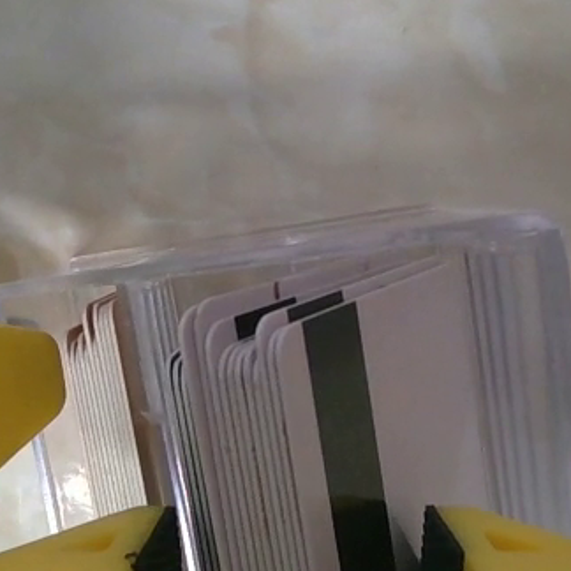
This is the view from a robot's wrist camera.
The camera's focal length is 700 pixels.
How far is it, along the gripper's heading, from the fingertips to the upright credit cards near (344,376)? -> 13 mm
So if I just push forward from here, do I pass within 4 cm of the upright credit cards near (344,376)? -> yes
